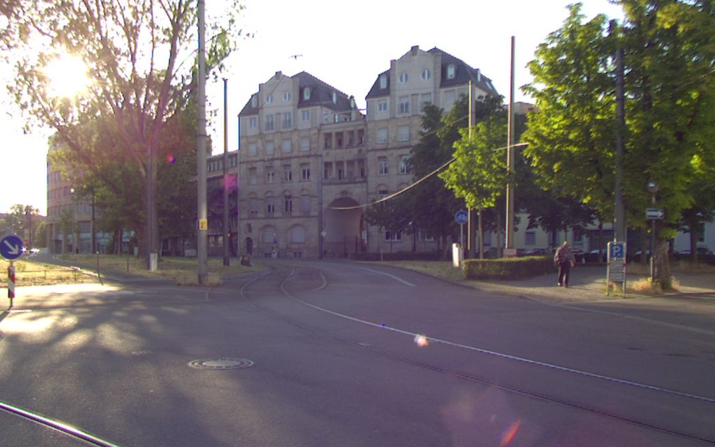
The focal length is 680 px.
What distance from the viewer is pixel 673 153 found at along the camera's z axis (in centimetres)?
2320

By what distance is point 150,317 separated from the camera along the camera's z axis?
13.0 metres

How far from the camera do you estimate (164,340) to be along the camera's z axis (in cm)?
956

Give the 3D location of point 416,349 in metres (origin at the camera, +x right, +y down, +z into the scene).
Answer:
(0.79, 1.71, 9.56)

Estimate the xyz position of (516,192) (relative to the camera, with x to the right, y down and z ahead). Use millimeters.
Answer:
(8751, -1669, 39554)

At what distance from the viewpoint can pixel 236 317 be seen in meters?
13.7

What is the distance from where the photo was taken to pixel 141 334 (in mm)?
10439

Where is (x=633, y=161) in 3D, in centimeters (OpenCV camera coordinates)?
(942, -207, 2500)

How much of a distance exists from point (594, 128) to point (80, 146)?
34162 millimetres

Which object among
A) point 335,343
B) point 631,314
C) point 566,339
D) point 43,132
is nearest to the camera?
point 335,343

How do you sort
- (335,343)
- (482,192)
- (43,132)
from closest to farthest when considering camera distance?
(335,343)
(482,192)
(43,132)

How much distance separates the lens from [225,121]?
4180 cm

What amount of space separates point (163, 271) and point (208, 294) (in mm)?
12752

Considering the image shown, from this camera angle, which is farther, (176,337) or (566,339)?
(566,339)

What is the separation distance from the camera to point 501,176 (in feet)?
108

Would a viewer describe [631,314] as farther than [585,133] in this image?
No

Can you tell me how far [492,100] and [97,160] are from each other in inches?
1039

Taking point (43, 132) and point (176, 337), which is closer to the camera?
point (176, 337)

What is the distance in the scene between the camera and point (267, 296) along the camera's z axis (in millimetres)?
19696

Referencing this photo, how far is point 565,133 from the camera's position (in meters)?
25.9

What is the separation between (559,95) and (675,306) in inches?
515

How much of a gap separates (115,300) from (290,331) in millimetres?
7783

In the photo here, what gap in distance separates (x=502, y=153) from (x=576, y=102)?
23.7 ft
